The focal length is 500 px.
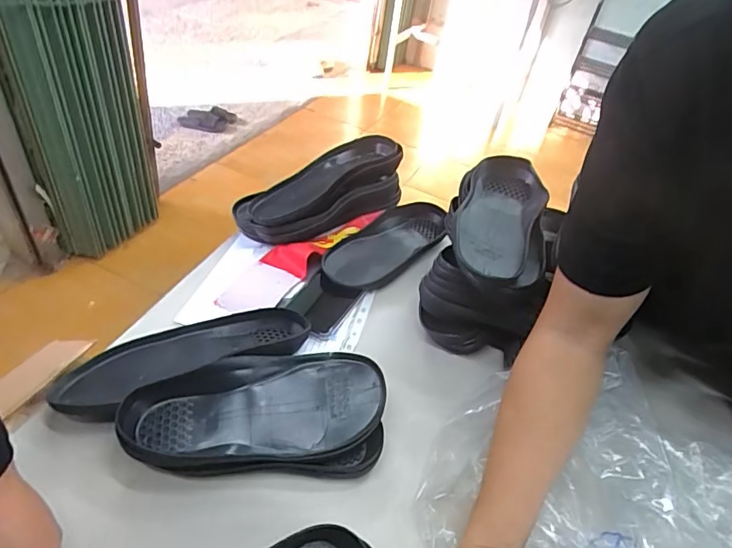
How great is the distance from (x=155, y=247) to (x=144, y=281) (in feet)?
0.615

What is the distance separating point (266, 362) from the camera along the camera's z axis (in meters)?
0.519

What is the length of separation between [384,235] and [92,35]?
0.983 metres

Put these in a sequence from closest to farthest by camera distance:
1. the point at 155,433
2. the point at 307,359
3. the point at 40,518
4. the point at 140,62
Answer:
the point at 40,518 < the point at 155,433 < the point at 307,359 < the point at 140,62

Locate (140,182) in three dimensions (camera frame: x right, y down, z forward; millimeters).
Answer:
(-716, -283, 1633)

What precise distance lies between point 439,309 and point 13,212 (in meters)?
1.354

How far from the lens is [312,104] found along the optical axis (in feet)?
7.648

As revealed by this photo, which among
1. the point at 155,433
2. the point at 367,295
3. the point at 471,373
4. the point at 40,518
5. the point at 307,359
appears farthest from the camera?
the point at 367,295

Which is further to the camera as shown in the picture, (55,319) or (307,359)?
(55,319)

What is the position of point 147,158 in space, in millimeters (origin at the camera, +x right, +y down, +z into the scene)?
(-686, -358, 1622)

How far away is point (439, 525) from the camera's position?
483mm

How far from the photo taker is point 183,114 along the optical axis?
206.7 centimetres

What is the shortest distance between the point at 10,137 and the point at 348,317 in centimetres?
114.5

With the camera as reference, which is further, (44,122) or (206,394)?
(44,122)

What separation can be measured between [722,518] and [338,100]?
225.2 centimetres

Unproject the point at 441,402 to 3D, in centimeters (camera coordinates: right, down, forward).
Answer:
(9.1, 15.5, 58.3)

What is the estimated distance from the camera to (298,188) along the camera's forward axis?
0.742 m

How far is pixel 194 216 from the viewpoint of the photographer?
1805mm

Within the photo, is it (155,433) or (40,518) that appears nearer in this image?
(40,518)

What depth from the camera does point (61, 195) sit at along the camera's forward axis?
1.444m

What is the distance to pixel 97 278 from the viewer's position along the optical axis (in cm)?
153.9

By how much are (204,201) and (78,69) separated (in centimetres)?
60.8

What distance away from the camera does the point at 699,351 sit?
67.4cm
